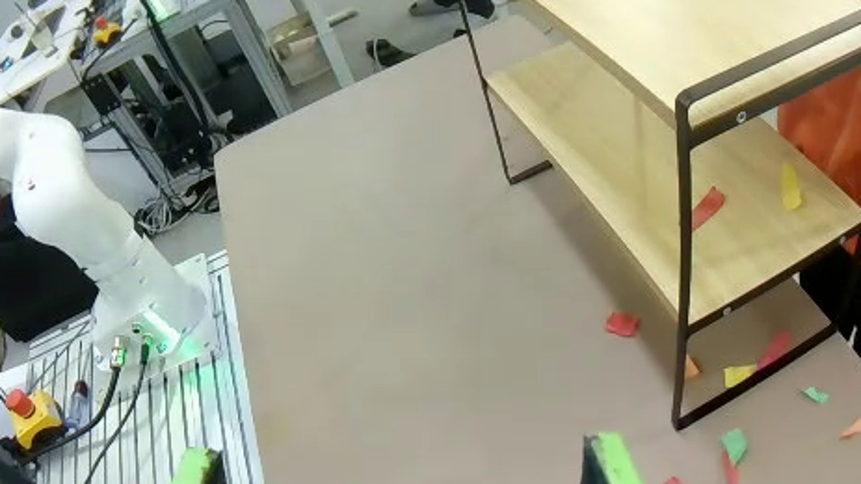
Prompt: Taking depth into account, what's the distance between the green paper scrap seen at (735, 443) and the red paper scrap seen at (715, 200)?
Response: It comes to 0.218 meters.

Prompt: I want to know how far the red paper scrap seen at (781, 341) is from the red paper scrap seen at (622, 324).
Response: Roughly 0.169 meters.

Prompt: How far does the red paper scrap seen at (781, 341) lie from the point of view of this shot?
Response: 0.562 meters, roughly.

